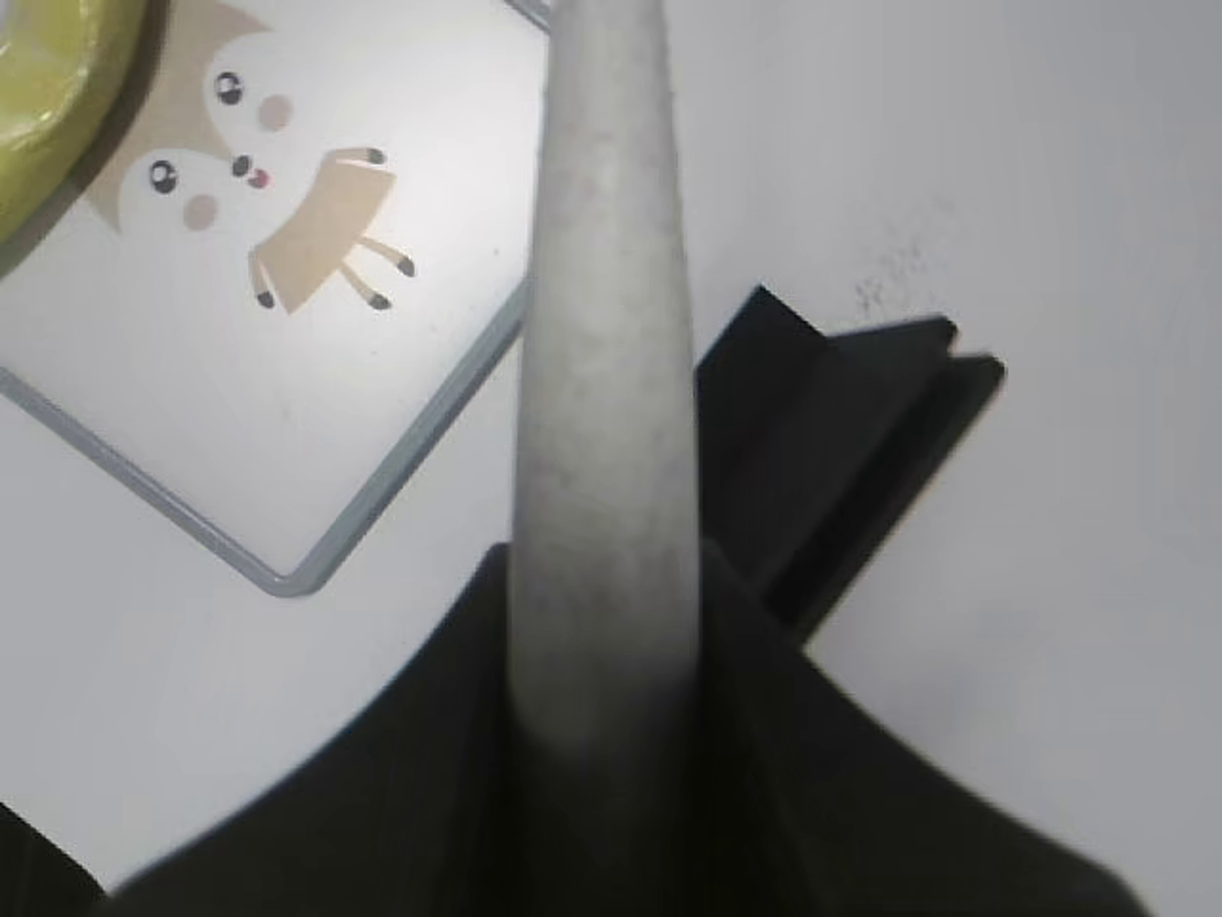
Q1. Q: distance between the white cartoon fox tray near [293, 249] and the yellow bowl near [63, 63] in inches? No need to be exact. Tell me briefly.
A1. The white cartoon fox tray near [293, 249] and the yellow bowl near [63, 63] are 3 inches apart.

